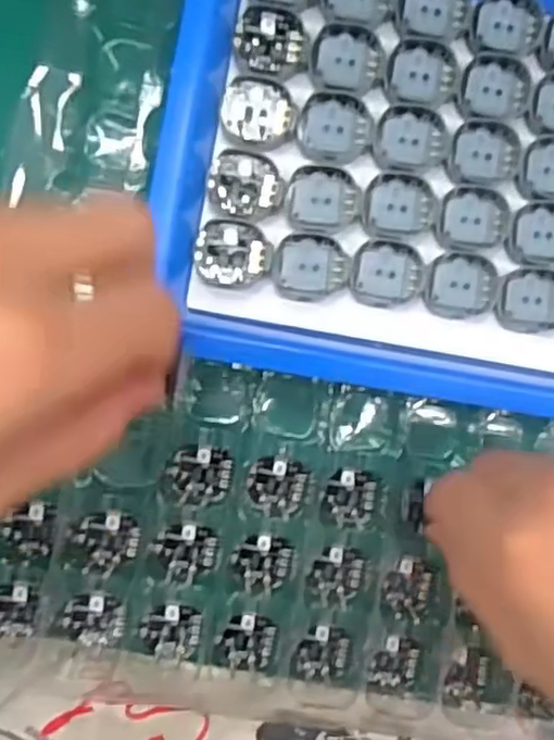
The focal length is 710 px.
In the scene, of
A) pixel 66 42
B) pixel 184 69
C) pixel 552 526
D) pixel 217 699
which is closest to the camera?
pixel 552 526

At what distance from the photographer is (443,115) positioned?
0.868 feet

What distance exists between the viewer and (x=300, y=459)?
297 mm

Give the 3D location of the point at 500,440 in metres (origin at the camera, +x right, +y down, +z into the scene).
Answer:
(0.098, 0.030, 0.304)

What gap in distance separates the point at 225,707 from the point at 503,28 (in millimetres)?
337

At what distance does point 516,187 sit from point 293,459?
14.1 centimetres

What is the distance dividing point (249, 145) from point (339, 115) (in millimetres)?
36

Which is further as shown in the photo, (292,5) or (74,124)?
(74,124)

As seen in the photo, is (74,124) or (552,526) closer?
(552,526)

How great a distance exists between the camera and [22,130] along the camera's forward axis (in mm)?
273

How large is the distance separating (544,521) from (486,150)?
0.15 m

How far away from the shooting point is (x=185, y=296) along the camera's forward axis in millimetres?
268

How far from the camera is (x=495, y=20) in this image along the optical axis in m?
0.26

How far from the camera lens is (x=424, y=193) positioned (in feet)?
0.87

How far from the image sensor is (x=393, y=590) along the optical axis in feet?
0.98

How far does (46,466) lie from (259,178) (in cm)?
13.9

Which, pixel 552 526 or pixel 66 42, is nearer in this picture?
pixel 552 526

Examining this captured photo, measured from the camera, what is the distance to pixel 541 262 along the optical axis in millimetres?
267

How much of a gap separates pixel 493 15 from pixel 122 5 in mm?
155

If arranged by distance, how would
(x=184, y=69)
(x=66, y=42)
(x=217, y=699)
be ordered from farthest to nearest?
(x=217, y=699), (x=66, y=42), (x=184, y=69)

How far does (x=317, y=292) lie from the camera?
26.6cm

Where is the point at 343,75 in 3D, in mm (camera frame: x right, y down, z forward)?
(26, -113, 263)

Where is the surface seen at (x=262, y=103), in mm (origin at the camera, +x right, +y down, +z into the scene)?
(-5, -100, 260)
